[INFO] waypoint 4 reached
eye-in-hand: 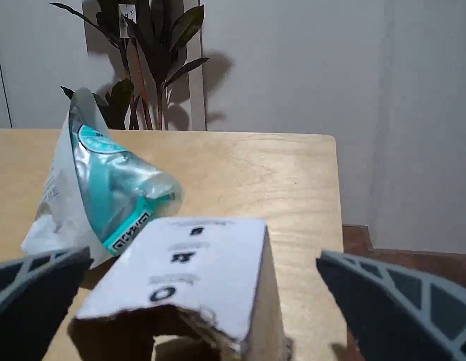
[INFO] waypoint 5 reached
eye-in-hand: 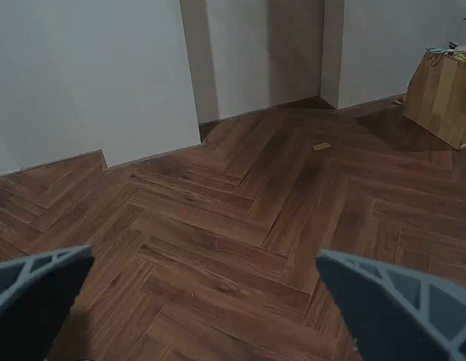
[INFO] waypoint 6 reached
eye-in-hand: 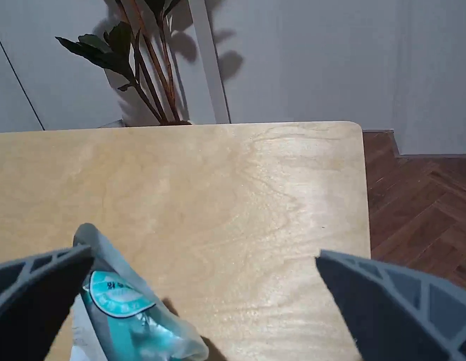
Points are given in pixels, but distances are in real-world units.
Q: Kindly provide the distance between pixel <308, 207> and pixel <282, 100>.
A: 143 centimeters
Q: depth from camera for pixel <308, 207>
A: 30 centimeters
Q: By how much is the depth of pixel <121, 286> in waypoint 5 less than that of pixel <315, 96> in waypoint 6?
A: 50 centimeters
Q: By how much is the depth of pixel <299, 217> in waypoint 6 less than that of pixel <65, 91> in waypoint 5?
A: 126 centimeters
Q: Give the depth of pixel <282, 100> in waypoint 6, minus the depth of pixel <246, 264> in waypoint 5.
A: 51 centimeters
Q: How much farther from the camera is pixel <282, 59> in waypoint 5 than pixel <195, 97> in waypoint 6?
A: 32 centimeters
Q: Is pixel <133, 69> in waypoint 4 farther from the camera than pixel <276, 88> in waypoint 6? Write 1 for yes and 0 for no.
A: 0
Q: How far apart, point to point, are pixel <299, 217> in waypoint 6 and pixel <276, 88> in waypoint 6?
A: 141 centimeters
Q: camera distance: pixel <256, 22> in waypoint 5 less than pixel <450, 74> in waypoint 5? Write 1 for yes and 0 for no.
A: 0
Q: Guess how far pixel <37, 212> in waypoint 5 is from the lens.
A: 143 centimeters
